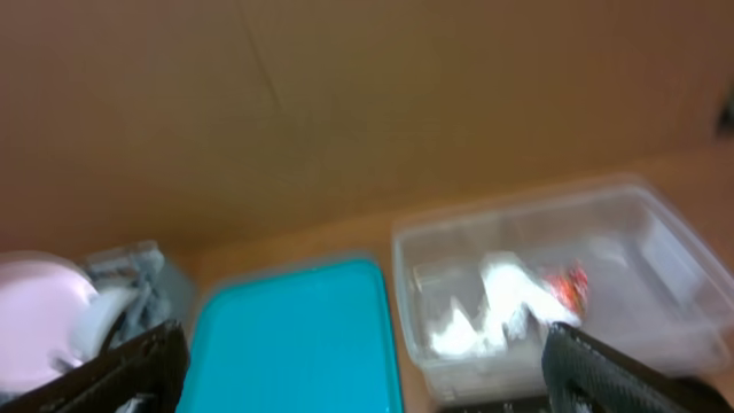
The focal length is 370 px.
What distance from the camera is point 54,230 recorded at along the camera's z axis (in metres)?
0.692

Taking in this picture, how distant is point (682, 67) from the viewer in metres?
0.542

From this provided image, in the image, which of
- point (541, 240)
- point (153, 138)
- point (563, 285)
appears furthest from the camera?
point (153, 138)

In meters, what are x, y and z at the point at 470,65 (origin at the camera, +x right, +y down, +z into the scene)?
(0.153, -0.198, 0.528)

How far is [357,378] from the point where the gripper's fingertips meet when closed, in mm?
426

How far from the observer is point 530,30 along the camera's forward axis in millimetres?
497

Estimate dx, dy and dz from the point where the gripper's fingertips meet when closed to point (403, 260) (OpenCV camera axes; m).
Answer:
(0.051, 0.037, 0.385)

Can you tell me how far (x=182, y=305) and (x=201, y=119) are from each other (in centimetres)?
30.1

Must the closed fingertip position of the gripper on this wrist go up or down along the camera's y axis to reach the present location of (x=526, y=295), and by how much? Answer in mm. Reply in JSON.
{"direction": "down", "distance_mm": 77}

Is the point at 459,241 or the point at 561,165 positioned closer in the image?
the point at 459,241

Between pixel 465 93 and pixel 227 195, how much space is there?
43.5 cm

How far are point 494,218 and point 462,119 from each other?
0.600 ft

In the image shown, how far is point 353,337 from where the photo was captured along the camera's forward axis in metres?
0.521

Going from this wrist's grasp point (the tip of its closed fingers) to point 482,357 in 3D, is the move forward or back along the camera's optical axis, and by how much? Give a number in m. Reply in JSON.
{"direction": "forward", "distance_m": 0.266}

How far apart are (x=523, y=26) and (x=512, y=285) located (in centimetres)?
34.2

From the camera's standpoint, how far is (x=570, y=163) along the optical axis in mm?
652

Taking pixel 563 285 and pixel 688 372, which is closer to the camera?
pixel 688 372

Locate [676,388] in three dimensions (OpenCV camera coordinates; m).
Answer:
(0.053, 0.031, 0.062)

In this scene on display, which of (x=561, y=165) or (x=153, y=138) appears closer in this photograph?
(x=153, y=138)

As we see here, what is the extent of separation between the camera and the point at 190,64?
19.87 inches

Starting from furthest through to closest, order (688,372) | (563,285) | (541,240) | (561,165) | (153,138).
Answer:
(561,165) → (153,138) → (541,240) → (563,285) → (688,372)

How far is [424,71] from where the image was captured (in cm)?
53.0

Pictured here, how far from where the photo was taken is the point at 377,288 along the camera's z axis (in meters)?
0.569

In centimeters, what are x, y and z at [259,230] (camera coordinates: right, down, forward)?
(-20.2, 4.9, 72.4)

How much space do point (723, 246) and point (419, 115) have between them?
436mm

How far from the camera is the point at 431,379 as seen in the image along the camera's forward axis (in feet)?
1.354

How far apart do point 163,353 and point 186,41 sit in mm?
507
